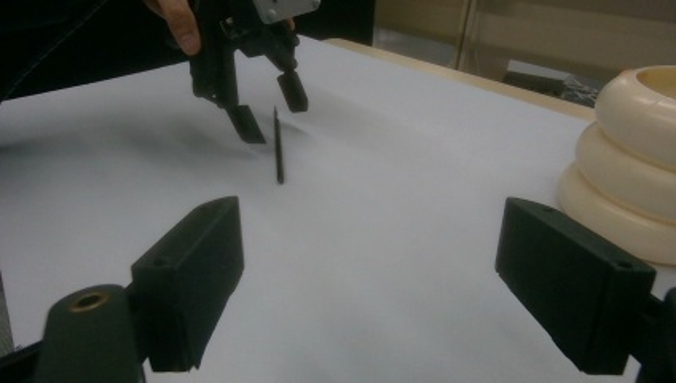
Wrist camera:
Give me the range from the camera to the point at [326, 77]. 48.9cm
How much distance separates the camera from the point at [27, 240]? 24.9cm
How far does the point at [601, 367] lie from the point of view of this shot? 7.2cm
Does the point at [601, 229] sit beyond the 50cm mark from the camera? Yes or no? no
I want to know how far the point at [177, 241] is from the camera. 7.2cm
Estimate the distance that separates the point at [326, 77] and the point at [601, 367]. 46.7cm
